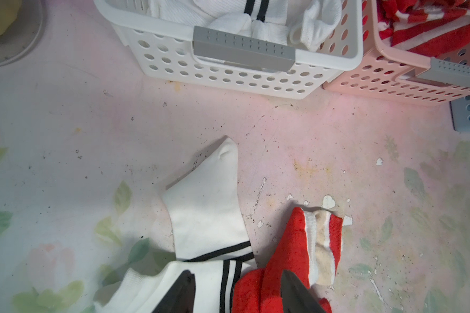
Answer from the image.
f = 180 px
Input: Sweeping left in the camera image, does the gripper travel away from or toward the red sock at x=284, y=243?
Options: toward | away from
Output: away from
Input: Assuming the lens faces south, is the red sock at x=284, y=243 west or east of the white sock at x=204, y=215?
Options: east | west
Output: west
